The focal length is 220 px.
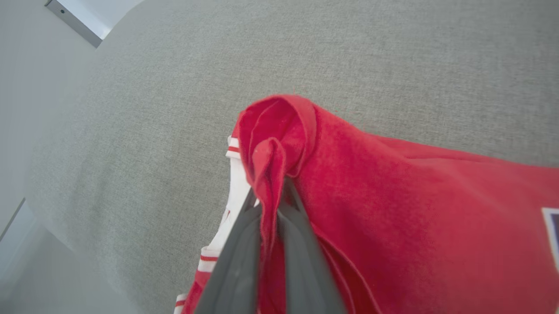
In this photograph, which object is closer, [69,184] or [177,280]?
[177,280]

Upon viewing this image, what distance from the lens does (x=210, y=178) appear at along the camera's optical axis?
19.3 cm

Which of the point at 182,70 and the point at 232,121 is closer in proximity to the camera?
the point at 232,121

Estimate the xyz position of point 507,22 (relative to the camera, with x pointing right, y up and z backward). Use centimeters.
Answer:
(18.3, 12.1, -16.0)

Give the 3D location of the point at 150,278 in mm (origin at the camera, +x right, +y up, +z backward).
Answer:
(-114, -93, -188)

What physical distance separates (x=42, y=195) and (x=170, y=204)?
255mm

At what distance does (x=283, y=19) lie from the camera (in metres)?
0.237

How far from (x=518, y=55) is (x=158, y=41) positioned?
398 mm

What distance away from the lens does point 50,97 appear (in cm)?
77.9

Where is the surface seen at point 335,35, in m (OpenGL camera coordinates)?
(0.053, 0.130, -0.203)

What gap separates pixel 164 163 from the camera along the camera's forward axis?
0.715 ft

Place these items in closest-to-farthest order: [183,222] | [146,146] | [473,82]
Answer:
1. [473,82]
2. [183,222]
3. [146,146]

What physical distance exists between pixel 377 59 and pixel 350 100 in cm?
4.5

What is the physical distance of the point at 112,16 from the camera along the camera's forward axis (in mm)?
755

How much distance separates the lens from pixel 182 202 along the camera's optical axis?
19.7 centimetres

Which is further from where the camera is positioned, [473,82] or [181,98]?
[181,98]

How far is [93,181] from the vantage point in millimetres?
257

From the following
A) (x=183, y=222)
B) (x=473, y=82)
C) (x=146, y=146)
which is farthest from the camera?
(x=146, y=146)

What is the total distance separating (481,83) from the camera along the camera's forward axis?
146 millimetres

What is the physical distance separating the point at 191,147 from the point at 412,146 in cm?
18.7

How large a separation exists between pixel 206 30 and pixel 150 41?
4.18 inches

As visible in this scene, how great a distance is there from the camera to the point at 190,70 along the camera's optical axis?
0.251 meters

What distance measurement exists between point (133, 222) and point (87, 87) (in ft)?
0.945
